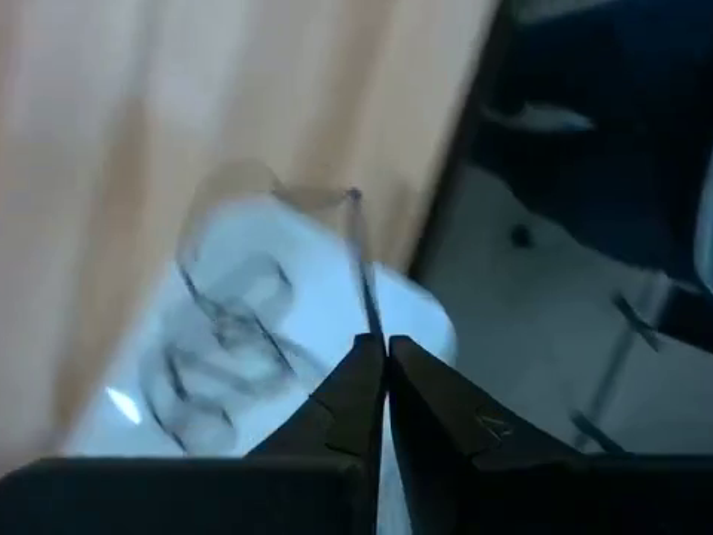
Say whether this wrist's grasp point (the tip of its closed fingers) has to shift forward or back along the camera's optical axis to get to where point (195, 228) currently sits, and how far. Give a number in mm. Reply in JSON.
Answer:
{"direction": "forward", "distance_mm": 145}

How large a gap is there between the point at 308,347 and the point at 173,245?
0.104 metres

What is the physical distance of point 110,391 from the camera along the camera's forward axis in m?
0.258

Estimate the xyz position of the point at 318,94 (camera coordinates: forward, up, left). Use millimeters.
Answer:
(266, 96, 21)

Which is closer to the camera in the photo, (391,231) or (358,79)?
(358,79)

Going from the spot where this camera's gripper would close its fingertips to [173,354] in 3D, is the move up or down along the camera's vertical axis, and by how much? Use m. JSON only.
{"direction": "down", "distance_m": 0.029}

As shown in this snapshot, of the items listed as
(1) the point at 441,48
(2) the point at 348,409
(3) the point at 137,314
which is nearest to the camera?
(2) the point at 348,409

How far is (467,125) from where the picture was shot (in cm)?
31.5

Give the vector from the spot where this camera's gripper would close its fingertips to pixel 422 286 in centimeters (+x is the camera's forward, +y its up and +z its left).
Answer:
(22.9, 0.7, -3.9)

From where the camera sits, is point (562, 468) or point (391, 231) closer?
point (562, 468)

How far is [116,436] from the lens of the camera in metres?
0.264

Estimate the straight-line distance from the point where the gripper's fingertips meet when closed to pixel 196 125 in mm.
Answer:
184

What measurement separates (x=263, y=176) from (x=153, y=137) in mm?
59

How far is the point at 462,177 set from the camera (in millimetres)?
322

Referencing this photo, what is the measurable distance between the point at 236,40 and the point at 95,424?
218mm

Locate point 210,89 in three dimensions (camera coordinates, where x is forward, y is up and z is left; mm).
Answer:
(241, 90, 74)

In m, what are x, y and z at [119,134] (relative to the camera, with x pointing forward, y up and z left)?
(0.228, 0.064, 0.115)

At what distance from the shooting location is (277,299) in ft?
0.939

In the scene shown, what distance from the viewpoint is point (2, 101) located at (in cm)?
20.5

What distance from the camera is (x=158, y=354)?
0.264 metres

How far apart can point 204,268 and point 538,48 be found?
10.03 inches

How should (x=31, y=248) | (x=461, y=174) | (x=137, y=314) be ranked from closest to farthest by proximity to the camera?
(x=31, y=248) → (x=137, y=314) → (x=461, y=174)

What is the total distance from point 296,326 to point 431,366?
0.215 metres

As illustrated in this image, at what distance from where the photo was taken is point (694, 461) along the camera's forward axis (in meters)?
0.035

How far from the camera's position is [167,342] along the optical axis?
26.4cm

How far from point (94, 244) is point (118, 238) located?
0.038 feet

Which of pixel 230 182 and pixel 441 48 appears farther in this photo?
pixel 441 48
